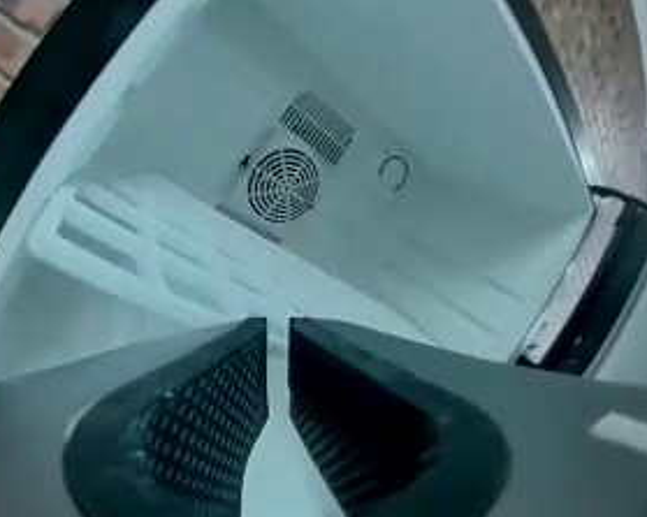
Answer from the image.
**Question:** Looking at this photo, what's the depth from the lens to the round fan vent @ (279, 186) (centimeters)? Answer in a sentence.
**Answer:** It's roughly 35cm from the lens.

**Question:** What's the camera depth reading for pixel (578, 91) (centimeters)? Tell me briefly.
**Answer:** Approximately 91cm.

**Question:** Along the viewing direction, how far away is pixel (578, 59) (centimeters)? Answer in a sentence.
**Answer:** It's roughly 84cm from the lens.

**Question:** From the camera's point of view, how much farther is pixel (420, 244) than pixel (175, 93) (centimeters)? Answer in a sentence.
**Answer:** It's 17cm farther away.

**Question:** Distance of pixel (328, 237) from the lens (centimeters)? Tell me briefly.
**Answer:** Depth: 42cm.

